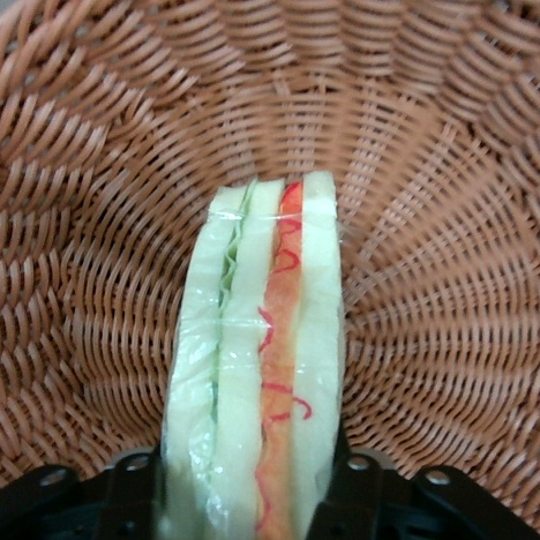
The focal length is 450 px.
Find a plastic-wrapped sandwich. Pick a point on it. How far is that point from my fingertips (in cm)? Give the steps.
Where the fingertips would meet: pixel (261, 426), depth ~ 16.3 cm
Plastic-wrapped sandwich: pixel (252, 415), depth ~ 11.7 cm
Ahead = object depth - fingertip depth = 11.7 - 16.3 = -4.6 cm
Right of the fingertips ~ 0.1 cm
Down from the fingertips ~ -1.8 cm
Straight-line distance = sqrt(ahead**2 + right**2 + down**2) = sqrt((-4.6)**2 + 0.1**2 + (-1.8)**2) = 4.9 cm
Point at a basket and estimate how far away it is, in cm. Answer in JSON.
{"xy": [485, 133], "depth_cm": 18.0}
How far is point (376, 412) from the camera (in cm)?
21.3
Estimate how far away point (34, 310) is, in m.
0.19
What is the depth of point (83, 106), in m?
0.16
